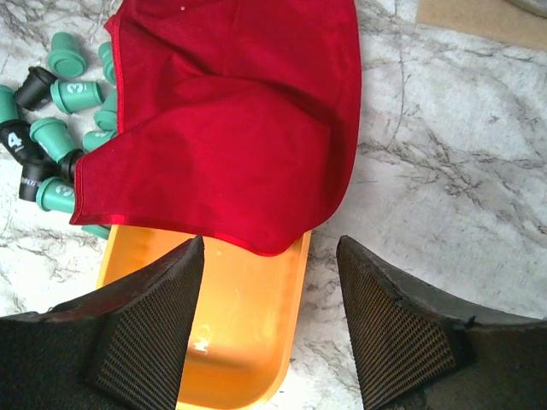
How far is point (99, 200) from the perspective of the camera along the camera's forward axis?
0.29 m

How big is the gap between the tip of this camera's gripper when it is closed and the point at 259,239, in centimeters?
15.7

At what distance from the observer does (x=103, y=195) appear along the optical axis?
29.2 centimetres

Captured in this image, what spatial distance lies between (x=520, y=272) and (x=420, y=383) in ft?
1.08

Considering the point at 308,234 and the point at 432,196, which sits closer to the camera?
the point at 308,234

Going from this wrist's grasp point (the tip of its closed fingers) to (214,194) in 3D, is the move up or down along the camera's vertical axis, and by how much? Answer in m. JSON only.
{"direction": "up", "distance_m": 0.030}

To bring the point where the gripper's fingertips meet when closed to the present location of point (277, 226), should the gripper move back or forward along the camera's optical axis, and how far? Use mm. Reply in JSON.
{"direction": "forward", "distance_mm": 139}

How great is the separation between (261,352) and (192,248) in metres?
0.22

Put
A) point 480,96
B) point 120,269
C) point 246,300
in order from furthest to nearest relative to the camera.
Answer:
point 480,96
point 246,300
point 120,269

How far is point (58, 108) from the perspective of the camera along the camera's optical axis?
35.0 centimetres

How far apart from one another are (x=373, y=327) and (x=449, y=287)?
268 mm

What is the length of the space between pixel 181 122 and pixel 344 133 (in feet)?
0.50

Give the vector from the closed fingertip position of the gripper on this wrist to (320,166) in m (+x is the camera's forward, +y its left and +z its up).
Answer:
(0.130, -0.043, 0.051)

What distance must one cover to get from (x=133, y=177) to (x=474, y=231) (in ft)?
1.08

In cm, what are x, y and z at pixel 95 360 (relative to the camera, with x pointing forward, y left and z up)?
(6.1, 3.3, -2.8)

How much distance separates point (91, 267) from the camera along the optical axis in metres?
0.34

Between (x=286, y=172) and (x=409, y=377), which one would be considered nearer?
(x=409, y=377)

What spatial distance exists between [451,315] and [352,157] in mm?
264

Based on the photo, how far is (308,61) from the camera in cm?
35.4

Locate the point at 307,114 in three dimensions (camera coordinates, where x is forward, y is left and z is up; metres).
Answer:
(0.292, -0.028, 0.080)

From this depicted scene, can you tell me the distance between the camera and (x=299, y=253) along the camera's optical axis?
0.895 feet

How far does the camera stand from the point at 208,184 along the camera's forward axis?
0.993 feet

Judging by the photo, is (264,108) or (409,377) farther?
(264,108)

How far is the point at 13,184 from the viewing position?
0.36 metres

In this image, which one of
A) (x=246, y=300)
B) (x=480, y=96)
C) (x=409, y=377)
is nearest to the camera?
(x=409, y=377)

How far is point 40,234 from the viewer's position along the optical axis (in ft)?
1.14

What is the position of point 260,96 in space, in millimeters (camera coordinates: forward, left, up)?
(293, 13, 97)
